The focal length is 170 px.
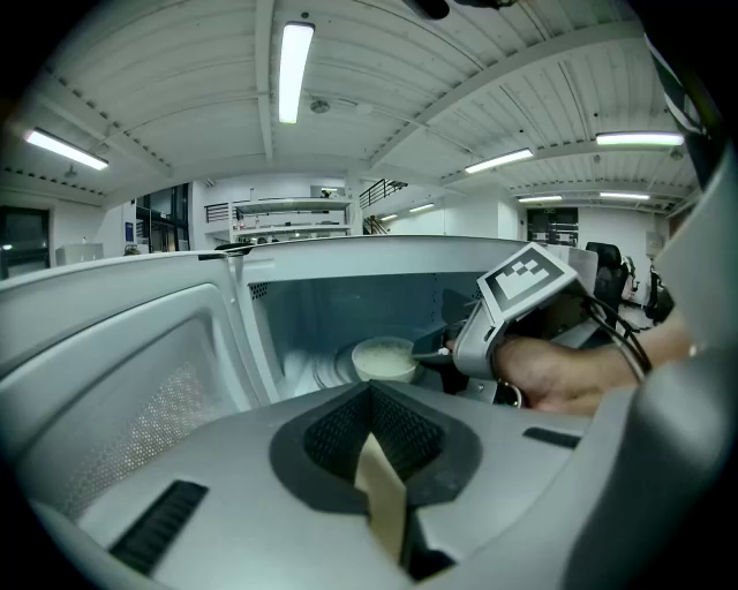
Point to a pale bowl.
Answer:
(384, 360)

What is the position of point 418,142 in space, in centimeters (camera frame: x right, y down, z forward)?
(84.4, -260.1, 232.6)

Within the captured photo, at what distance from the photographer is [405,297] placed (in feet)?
1.40

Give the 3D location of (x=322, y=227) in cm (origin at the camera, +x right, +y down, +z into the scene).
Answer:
(-75.7, -111.0, 269.8)

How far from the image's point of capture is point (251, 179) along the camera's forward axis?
3735 mm

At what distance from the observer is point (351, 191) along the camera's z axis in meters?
2.95

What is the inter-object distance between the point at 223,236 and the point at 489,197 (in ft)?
26.53

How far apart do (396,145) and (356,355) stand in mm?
3319

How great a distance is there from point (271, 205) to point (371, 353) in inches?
115.70

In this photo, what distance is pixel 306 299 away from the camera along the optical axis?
373mm

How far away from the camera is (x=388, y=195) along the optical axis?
16.557 ft

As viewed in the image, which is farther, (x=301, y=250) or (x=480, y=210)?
(x=480, y=210)

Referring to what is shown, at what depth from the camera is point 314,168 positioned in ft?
9.14

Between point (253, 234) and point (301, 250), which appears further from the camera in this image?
point (253, 234)

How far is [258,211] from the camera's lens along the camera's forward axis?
2.40m

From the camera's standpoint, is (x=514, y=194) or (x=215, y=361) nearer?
(x=215, y=361)

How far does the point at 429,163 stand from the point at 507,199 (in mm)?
2864

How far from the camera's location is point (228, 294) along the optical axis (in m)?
0.13
